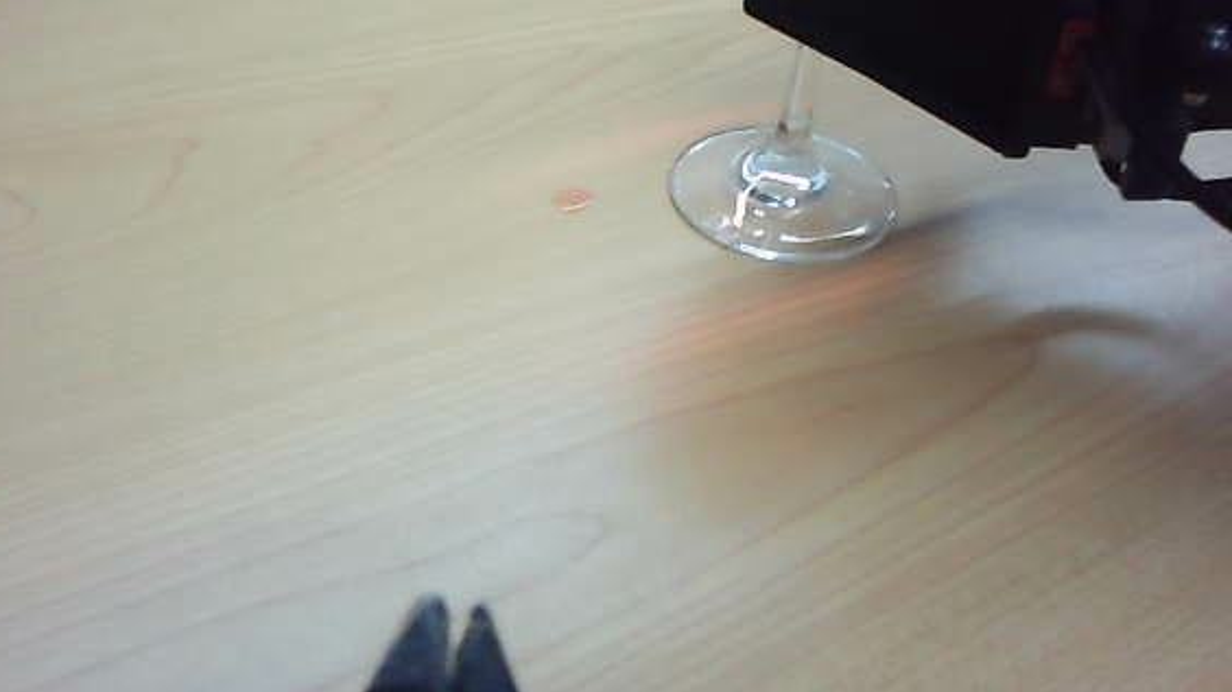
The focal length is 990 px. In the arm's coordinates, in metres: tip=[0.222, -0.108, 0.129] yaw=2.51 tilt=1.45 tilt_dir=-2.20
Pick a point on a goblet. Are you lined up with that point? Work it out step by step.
Goblet: at (785, 182)
Where the gripper would land, going straight down: below the picture
Offset right in the picture: about 0.083 m
Offset up in the picture: about 0.232 m
Picture right, in the arm's axes = (cos(yaw), sin(yaw)) = (cos(2.51), sin(2.51)) = (-0.807, 0.590)
Picture up, in the arm's axes = (-sin(yaw), cos(yaw)) = (-0.590, -0.807)
Move = offset right * picture right + offset up * picture up = 0.083 * (-0.807, 0.590) + 0.232 * (-0.590, -0.807) = (-0.204, -0.138) m
Goal = tip + move = (0.222, -0.108) + (-0.204, -0.138) = (0.018, -0.246) m
Distance to move = sqrt((-0.204)^2 + (-0.138)^2) = 0.246 m
Lined up (within 0.02 m)? 0.246 >= 0.02, so no
